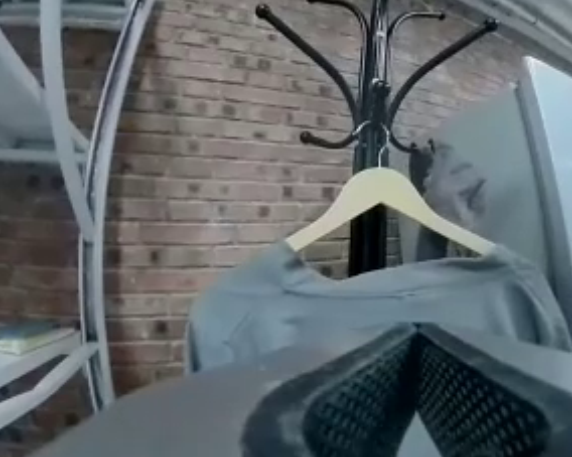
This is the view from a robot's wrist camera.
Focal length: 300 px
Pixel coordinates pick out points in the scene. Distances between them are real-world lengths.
Query: How long would a straight line from point [156, 23] to point [496, 164] be?
Result: 1096 mm.
Query: How far into the scene is point [162, 313], counting from the camera?
Result: 845 mm.
Query: Give the depth of point [407, 89] relative to the camera.
Result: 411 mm.
Query: When you look at this photo, can you tell me which of the two, point [339, 67] or point [484, 63], is positioned farther away from the camera that took it?
Result: Point [484, 63].
Query: Need depth of point [156, 23] from the camera.
Result: 901 mm.
